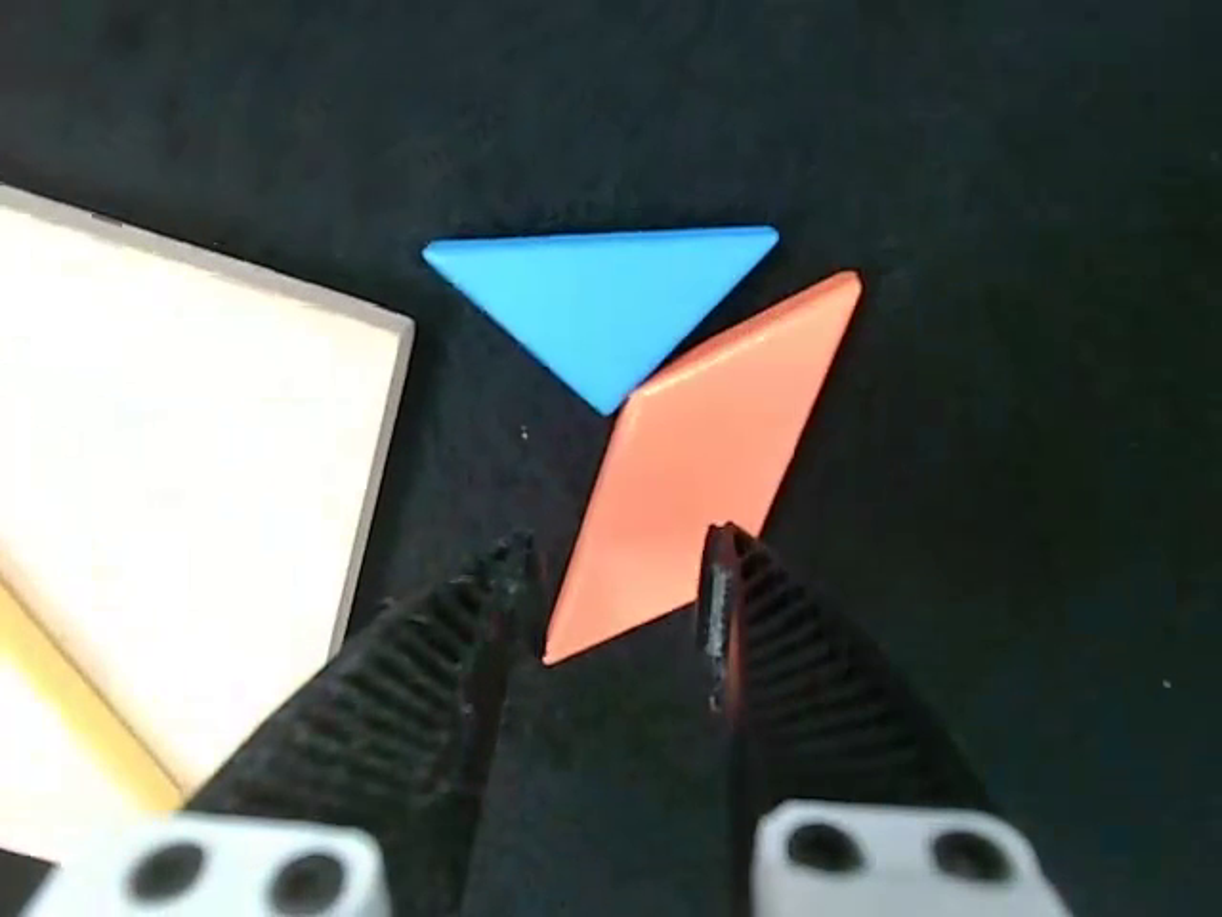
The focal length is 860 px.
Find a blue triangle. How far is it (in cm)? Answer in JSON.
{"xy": [602, 297], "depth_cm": 12.0}
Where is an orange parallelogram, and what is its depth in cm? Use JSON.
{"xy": [695, 461], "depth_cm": 13.1}
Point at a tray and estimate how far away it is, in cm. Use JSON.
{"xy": [189, 461], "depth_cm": 13.8}
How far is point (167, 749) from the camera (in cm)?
16.0
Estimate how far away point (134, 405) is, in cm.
13.5
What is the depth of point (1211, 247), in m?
0.122
